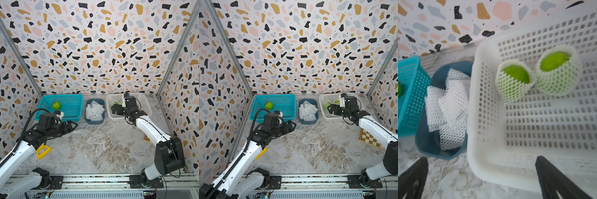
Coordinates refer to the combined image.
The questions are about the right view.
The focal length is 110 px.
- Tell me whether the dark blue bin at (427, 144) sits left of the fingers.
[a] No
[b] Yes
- b
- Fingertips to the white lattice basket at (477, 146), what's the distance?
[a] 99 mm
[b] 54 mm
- a
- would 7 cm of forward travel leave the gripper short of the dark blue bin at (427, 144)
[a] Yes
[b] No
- a
